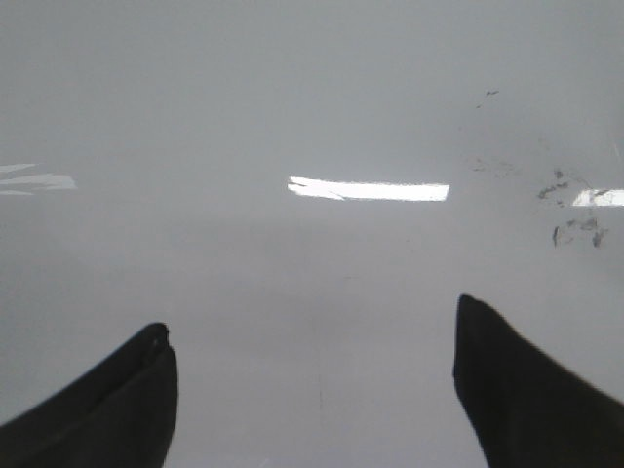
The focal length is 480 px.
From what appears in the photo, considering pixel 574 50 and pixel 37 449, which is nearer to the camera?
pixel 37 449

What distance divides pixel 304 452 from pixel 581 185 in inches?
11.56

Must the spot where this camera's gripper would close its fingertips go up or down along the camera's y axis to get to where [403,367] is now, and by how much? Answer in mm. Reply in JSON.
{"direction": "down", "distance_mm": 79}

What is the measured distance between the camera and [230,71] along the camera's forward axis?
0.376 metres

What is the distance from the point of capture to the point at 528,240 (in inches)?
14.49

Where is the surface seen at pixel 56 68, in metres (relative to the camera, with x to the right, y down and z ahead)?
(-0.200, -0.122, 0.382)

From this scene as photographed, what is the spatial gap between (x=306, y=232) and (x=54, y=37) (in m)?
0.251

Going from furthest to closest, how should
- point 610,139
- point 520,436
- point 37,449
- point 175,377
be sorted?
point 610,139 → point 175,377 → point 520,436 → point 37,449

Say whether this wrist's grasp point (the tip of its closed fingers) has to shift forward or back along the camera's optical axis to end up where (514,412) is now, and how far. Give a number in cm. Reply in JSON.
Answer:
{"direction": "back", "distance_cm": 2.9}

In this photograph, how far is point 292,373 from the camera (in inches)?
14.72

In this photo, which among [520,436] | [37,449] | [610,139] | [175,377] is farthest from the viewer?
[610,139]

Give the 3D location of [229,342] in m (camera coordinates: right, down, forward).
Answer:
(-0.062, 0.094, 0.378)

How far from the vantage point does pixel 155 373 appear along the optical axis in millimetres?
101

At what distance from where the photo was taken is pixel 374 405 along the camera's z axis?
1.212 feet

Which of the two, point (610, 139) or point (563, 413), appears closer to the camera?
point (563, 413)

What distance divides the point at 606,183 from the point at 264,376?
0.300 m

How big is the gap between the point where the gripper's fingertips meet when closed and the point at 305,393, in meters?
0.275

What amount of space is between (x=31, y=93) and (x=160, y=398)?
0.367 metres

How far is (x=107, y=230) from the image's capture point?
385 millimetres

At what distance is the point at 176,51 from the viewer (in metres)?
0.377

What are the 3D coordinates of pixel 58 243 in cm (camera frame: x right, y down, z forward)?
(-20.1, 1.6, 38.8)

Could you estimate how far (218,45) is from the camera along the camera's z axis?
376 mm

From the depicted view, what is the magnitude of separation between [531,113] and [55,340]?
41.5 centimetres

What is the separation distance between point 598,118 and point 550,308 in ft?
0.486

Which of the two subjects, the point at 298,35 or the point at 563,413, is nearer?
the point at 563,413

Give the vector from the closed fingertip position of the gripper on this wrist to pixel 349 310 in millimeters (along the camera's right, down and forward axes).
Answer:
(28, 36, 255)

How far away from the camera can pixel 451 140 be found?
1.214 ft
